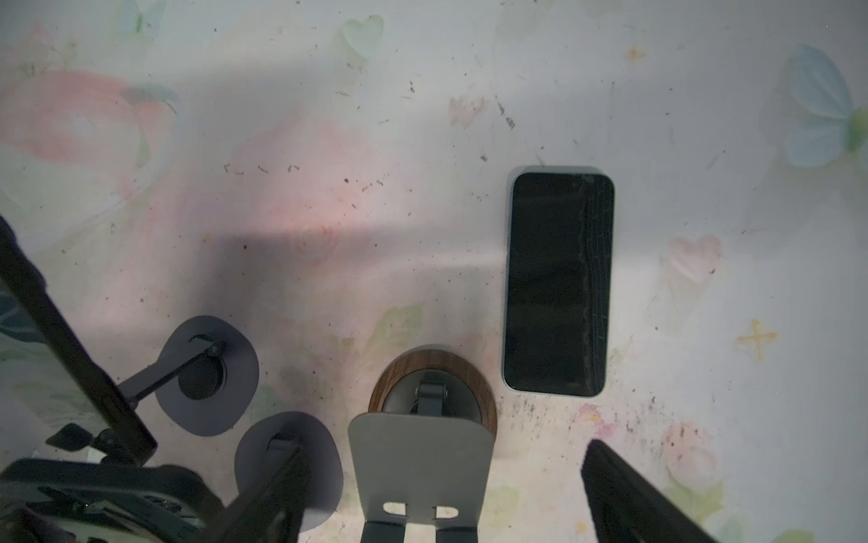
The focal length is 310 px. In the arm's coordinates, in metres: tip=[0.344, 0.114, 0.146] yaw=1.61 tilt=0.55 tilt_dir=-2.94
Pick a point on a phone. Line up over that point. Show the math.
Phone: pixel (559, 276)
Spot straight below the gripper: (456, 373)
Offset right in the image ≈ 0.074 m
Offset up in the image ≈ 0.064 m
Image right, in the arm's axes = (cos(yaw), sin(yaw)) = (cos(1.61), sin(1.61)) = (-0.039, 0.999)
Image up, in the arm's axes = (-sin(yaw), cos(yaw)) = (-0.999, -0.039)
Move = offset right * image right + offset up * image up = 0.074 * (-0.039, 0.999) + 0.064 * (-0.999, -0.039) = (-0.067, 0.071) m
Goal = tip + move = (0.344, 0.114) + (-0.067, 0.071) = (0.277, 0.185) m
Distance to move = sqrt((-0.067)^2 + 0.071^2) = 0.098 m
Lined up to begin with (within 0.02 m)? 0.098 >= 0.02, so no
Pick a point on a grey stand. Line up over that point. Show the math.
Grey stand: pixel (423, 455)
Spot straight below the gripper: (456, 373)
Offset right in the image ≈ -0.013 m
Offset up in the image ≈ -0.025 m
Image right, in the arm's axes = (cos(yaw), sin(yaw)) = (cos(1.61), sin(1.61)) = (-0.039, 0.999)
Image up, in the arm's axes = (-sin(yaw), cos(yaw)) = (-0.999, -0.039)
Move = offset right * image right + offset up * image up = -0.013 * (-0.039, 0.999) + (-0.025) * (-0.999, -0.039) = (0.025, -0.012) m
Goal = tip + move = (0.344, 0.114) + (0.025, -0.012) = (0.369, 0.102) m
Distance to move = sqrt(0.025^2 + (-0.012)^2) = 0.028 m
Lined up to begin with (within 0.02 m)? 0.028 >= 0.02, so no
